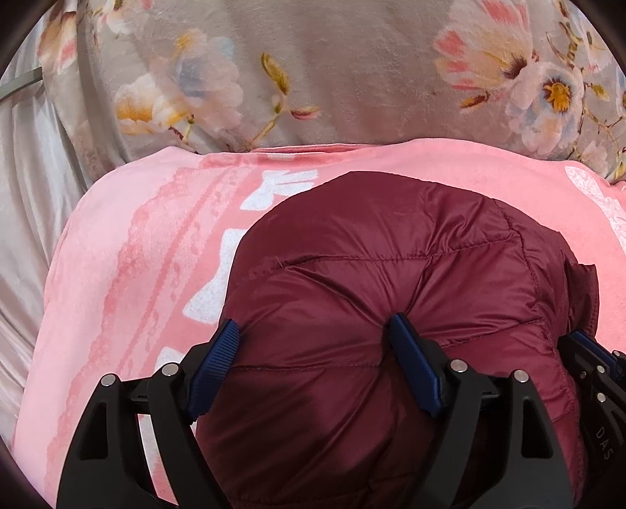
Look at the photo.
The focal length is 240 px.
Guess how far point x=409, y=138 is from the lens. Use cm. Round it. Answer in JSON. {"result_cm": 32}
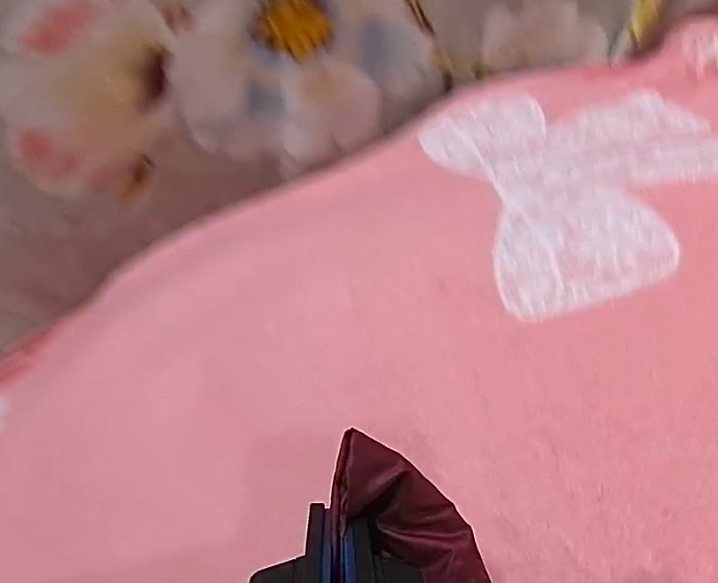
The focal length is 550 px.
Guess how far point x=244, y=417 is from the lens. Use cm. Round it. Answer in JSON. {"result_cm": 31}
